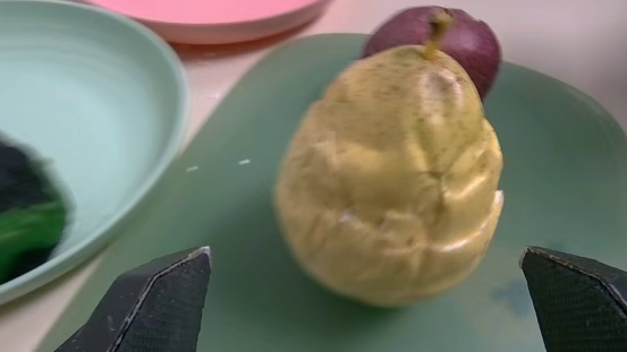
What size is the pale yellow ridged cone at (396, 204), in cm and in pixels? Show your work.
Real span ~ 6.6 cm
Edge pixels: (348, 69), (429, 296)
Span in the image = sqrt((429 - 348)**2 + (296 - 69)**2) = 241 px
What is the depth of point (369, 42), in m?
0.202
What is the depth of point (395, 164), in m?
0.107
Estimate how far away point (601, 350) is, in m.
0.073
